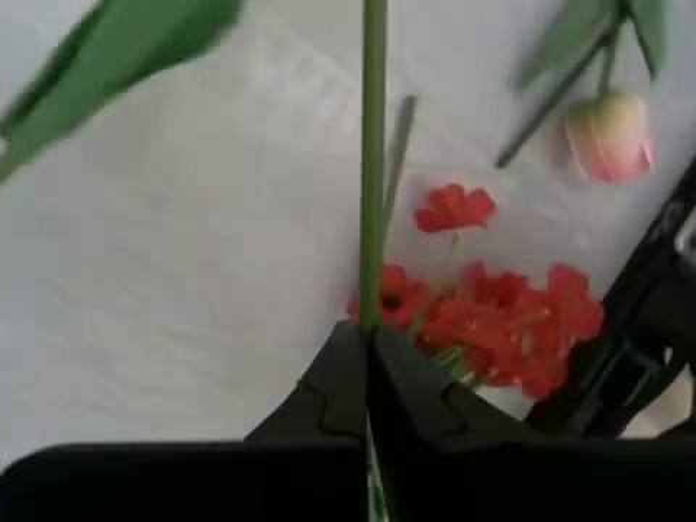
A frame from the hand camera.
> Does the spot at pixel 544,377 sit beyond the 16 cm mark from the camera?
yes
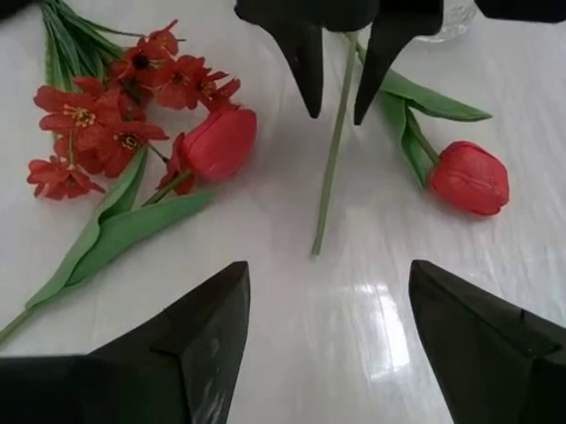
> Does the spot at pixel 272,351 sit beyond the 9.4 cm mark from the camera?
yes
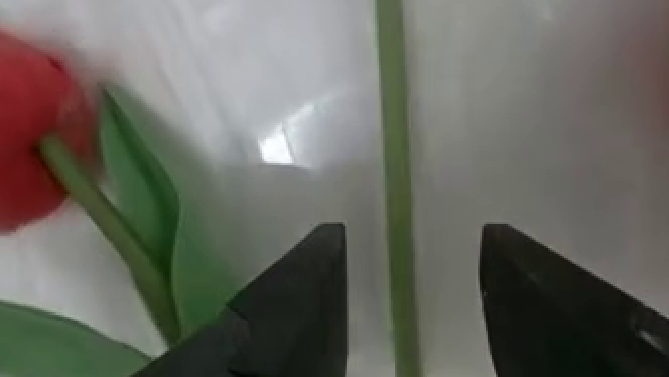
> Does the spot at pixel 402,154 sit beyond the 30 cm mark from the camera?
no
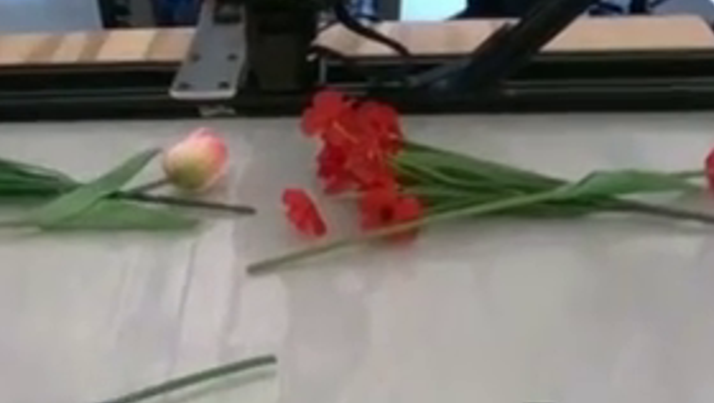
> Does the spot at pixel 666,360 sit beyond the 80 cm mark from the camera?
no
